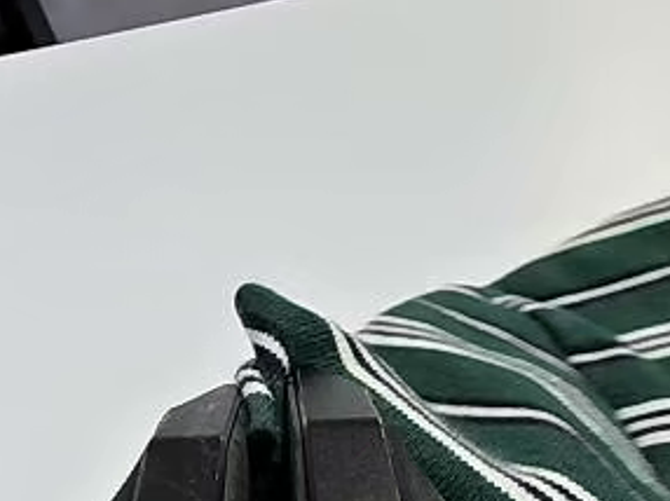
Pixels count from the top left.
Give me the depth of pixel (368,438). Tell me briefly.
The camera is separated from pixel (368,438) by 7.1 cm.
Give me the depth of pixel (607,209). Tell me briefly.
The camera is separated from pixel (607,209) by 23.1 cm.
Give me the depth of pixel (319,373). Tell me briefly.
The camera is separated from pixel (319,373) by 8.4 cm.
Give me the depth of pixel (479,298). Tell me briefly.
The camera is separated from pixel (479,298) by 19.7 cm.
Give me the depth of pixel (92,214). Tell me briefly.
The camera is separated from pixel (92,214) by 29.8 cm.
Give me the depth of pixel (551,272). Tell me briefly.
The camera is separated from pixel (551,272) by 20.5 cm.
